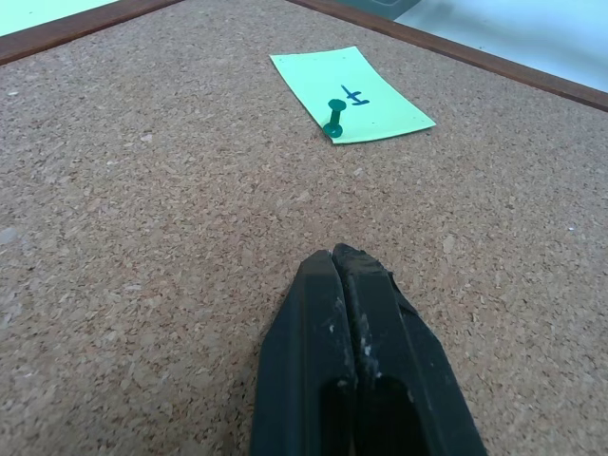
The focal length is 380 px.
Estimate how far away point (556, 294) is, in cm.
11.3
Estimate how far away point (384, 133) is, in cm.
15.6
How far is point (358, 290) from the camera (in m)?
0.073
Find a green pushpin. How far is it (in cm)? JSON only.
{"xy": [332, 123], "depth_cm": 14.7}
